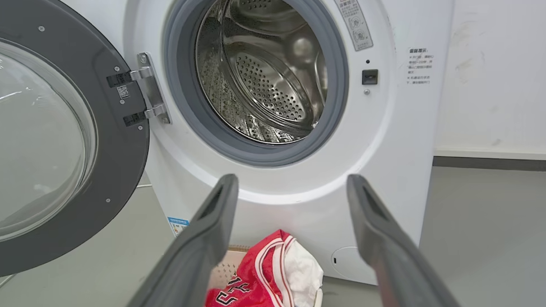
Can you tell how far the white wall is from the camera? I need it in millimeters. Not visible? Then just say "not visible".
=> Approx. 753 mm
